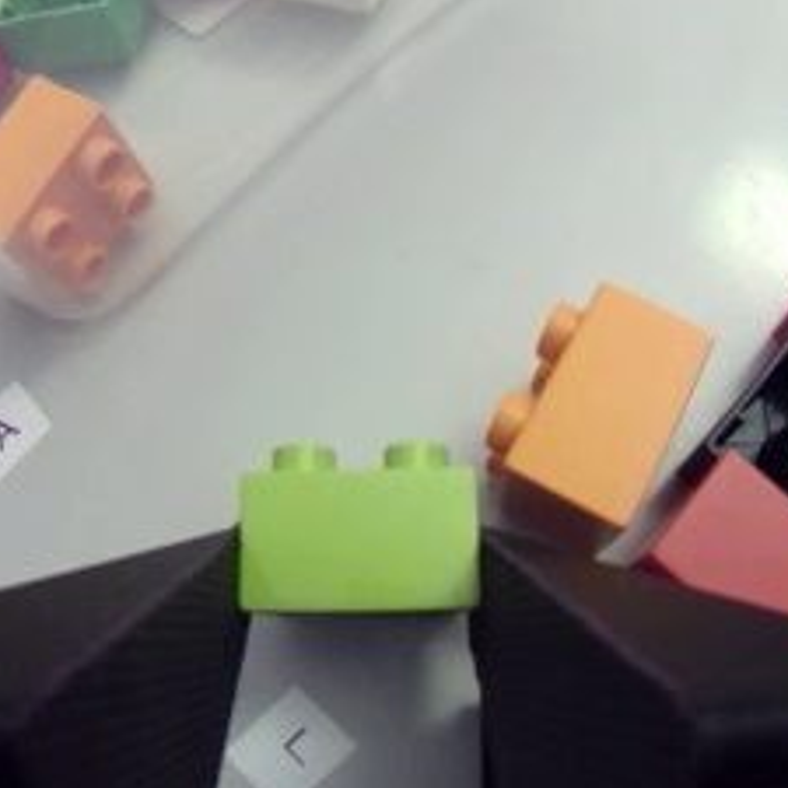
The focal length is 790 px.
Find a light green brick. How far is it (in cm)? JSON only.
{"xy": [362, 537], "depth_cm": 10.4}
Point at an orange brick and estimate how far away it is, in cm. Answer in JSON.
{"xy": [579, 429], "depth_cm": 10.3}
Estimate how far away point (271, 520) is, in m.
0.105
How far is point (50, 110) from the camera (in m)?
0.108
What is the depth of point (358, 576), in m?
0.102
